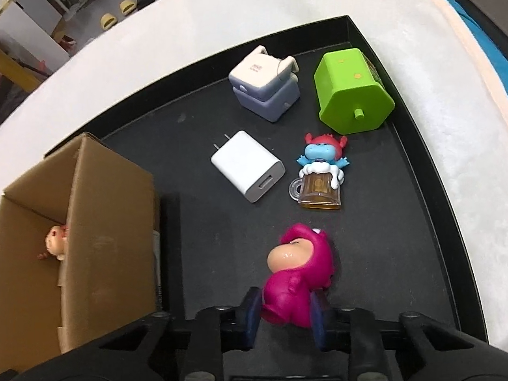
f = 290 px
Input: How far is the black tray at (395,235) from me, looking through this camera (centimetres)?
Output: The depth is 19.6 centimetres.
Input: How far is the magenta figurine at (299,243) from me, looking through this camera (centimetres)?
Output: The depth is 17.7 centimetres.
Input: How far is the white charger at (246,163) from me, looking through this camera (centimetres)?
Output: The depth is 21.7 centimetres.
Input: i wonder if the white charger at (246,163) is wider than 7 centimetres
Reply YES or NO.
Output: NO
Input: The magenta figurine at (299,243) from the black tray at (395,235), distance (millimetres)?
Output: About 72 millimetres.
